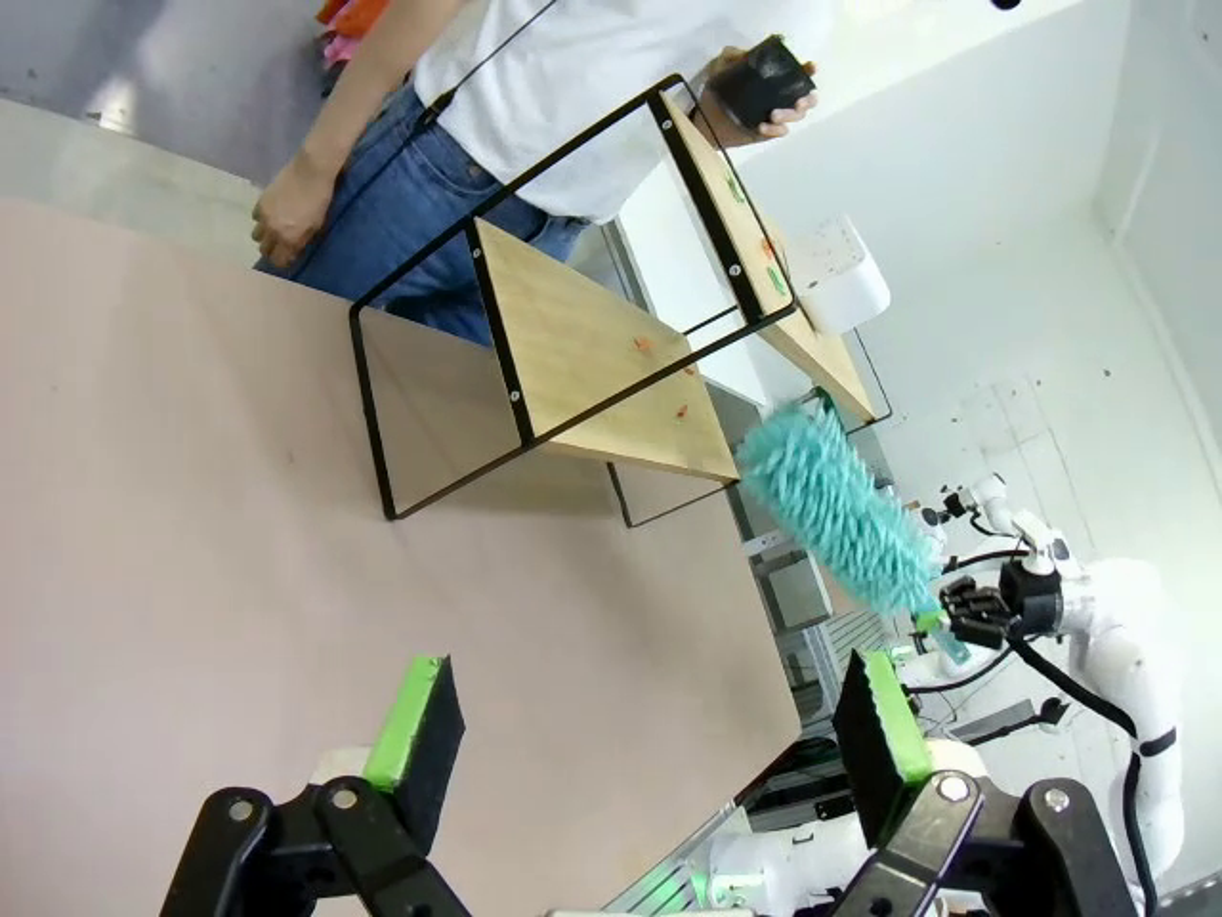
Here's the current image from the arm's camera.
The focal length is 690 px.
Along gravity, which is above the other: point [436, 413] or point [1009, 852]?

Point [1009, 852].

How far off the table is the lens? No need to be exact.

410 mm.

